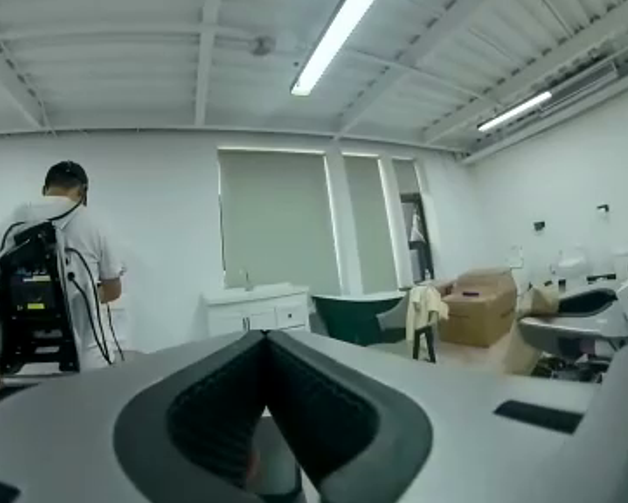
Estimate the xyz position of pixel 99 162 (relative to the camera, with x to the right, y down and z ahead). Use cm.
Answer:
(-232.9, -90.6, 215.4)

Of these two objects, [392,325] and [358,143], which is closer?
[392,325]

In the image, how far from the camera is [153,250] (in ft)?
7.998

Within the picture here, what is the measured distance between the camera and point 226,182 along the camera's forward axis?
9.458 ft

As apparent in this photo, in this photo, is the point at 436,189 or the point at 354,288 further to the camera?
the point at 436,189

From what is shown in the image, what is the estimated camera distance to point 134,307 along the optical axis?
2309mm

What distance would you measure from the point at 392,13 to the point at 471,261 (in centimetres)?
431.5

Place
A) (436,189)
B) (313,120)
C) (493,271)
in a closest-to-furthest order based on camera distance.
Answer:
(493,271), (313,120), (436,189)

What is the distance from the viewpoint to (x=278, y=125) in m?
2.942

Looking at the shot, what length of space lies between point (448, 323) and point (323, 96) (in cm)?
284.5

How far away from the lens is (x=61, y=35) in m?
0.963

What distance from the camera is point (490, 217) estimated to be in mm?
4759

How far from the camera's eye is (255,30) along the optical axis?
61.01 inches

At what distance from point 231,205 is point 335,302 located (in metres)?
1.593

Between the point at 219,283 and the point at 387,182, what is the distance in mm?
2895

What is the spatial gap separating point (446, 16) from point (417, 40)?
36.7cm

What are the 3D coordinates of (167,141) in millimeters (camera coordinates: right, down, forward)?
(-1681, -1243, 2522)

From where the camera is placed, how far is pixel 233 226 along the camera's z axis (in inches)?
114.53

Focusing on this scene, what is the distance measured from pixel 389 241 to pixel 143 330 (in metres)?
3.442

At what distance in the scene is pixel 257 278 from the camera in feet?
9.950

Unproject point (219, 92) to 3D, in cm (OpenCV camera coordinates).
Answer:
(-95.6, -164.2, 226.3)

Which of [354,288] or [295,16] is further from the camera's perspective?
[354,288]

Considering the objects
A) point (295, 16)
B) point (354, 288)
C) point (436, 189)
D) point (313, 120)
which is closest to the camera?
point (295, 16)
